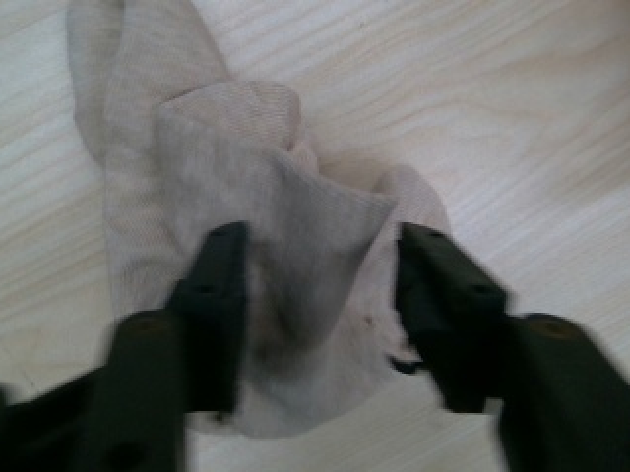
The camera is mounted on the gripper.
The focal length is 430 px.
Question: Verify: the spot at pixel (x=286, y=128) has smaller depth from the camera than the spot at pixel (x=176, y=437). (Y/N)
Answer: N

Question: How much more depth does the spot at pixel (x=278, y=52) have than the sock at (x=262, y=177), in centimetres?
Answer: 4.1

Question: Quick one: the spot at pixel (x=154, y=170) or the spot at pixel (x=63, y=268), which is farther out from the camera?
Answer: spot at pixel (x=63, y=268)

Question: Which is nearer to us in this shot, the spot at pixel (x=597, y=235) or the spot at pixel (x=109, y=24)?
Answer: spot at pixel (x=109, y=24)

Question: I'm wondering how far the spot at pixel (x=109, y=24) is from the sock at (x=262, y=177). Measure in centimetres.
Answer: 7.5

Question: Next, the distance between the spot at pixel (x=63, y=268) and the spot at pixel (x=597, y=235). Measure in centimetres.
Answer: 19.6

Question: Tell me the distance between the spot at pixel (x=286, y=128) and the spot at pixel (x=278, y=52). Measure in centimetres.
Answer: 4.0

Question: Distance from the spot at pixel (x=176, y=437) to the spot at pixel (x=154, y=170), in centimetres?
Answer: 8.3

